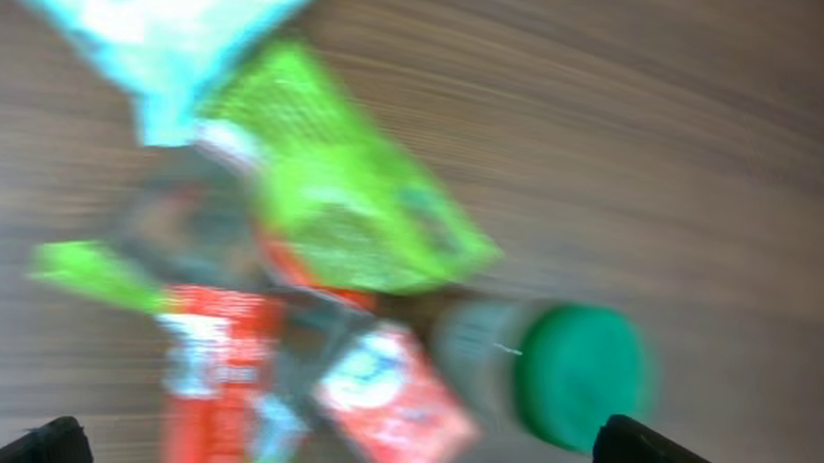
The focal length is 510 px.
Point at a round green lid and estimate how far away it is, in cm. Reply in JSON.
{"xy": [582, 365], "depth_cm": 21.6}
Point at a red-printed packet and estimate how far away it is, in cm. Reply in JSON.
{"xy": [386, 402], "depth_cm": 24.4}
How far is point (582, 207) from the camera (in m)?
0.326
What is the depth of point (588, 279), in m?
0.327
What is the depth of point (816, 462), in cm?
40.7
